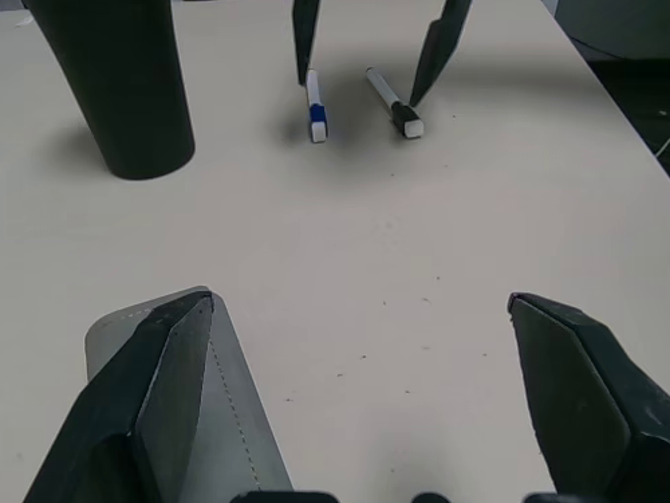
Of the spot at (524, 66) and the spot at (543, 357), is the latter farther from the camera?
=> no
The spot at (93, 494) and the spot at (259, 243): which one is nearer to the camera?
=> That's the spot at (93, 494).
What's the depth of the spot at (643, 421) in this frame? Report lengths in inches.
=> That's 3.0 inches.
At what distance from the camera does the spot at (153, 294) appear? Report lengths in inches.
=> The spot at (153, 294) sits about 10.0 inches away.
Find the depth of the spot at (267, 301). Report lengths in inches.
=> 9.7 inches.
